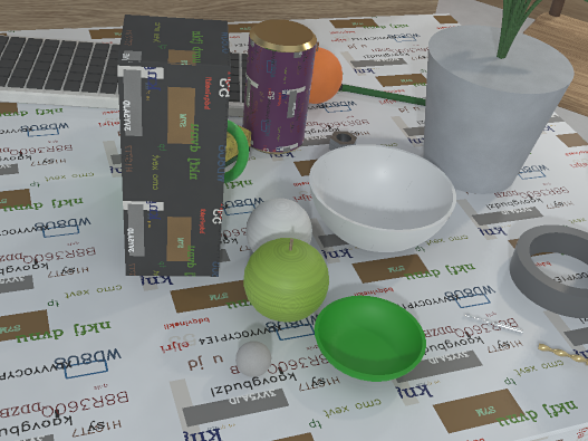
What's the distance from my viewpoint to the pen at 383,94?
939 mm

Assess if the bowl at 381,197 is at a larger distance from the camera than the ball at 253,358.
yes

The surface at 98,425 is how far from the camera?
540 mm

